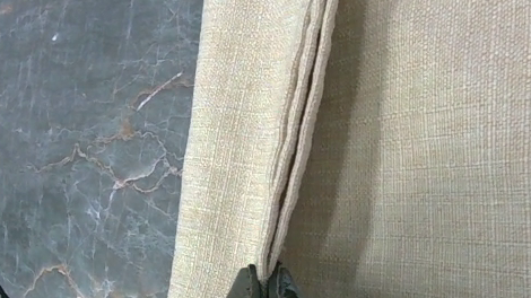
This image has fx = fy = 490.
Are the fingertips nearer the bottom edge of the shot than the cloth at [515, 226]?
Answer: Yes
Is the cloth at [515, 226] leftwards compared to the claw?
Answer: No
